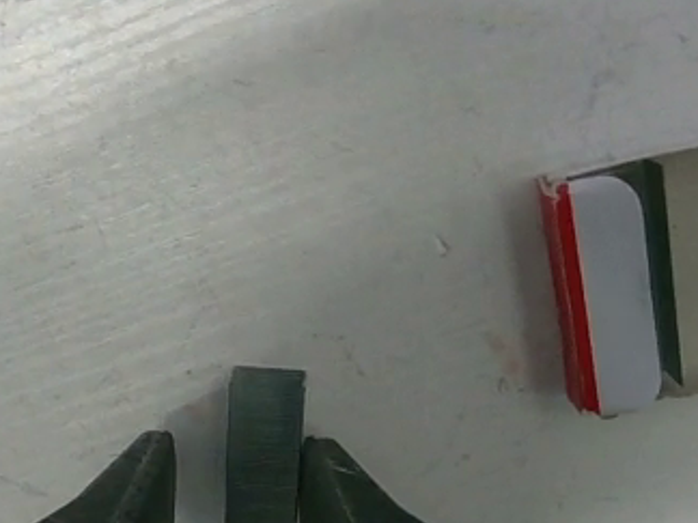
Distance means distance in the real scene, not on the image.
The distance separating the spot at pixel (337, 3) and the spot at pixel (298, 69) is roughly 0.011 m.
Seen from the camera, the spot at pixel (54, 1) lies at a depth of 0.129 m.
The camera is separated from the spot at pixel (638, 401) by 0.133 m.
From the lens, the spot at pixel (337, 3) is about 0.130 m away.
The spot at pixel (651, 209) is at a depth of 0.130 m.
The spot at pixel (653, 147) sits 0.136 m from the camera.
